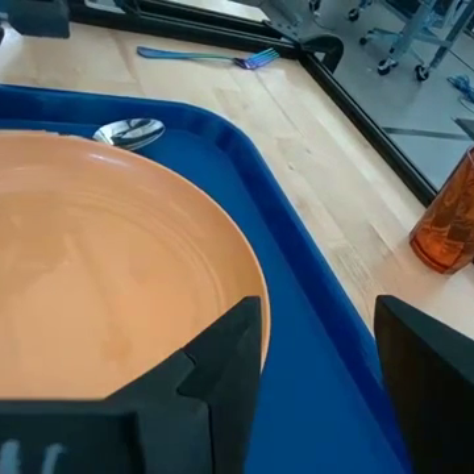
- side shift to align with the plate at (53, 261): Left 15 centimetres
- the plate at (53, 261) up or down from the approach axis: Down
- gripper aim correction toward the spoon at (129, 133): Left 14 centimetres, up 1 centimetre
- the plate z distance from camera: 26 centimetres
